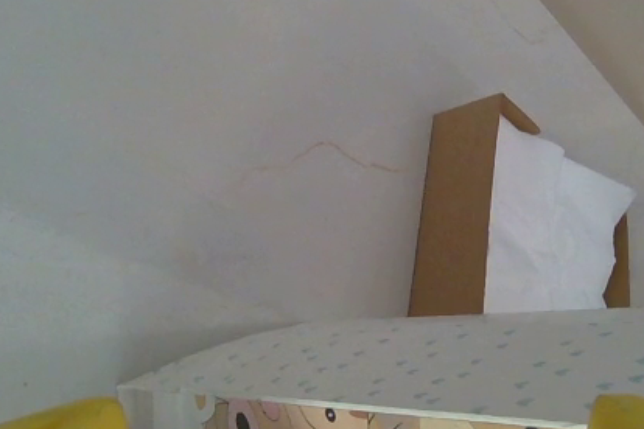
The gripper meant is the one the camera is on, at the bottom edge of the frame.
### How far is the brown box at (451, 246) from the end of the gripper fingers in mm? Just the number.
301

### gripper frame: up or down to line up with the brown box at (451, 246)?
down

